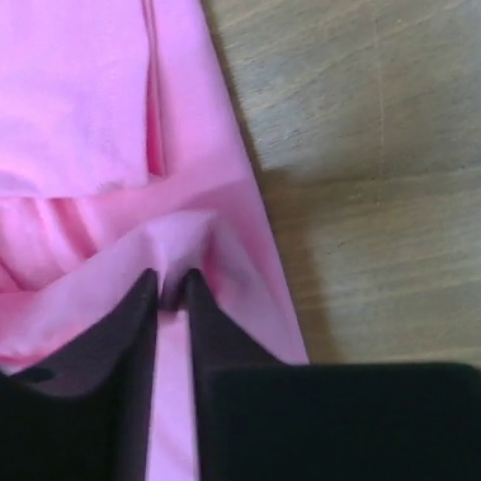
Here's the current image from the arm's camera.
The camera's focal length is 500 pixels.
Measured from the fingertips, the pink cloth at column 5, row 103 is 11 centimeters away.
